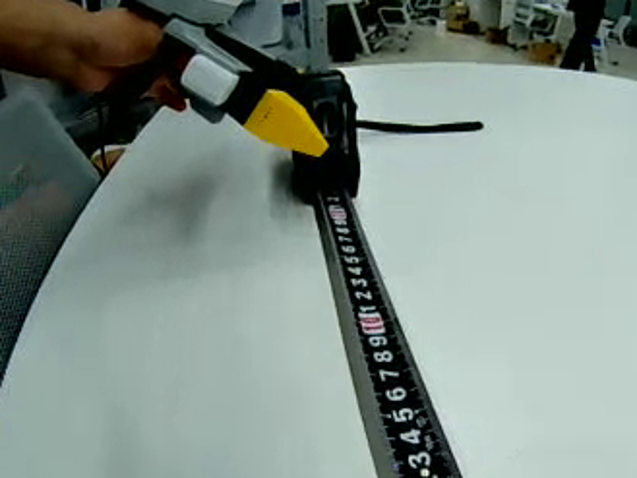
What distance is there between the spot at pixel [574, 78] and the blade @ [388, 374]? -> The distance is about 660 mm.
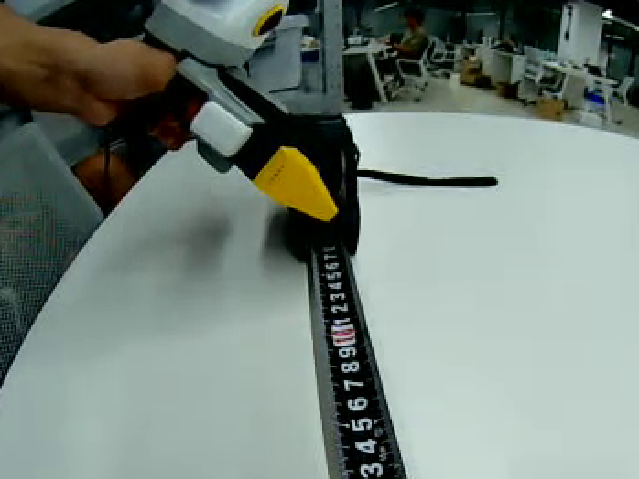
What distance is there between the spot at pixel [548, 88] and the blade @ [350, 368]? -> The distance is about 4950 mm.
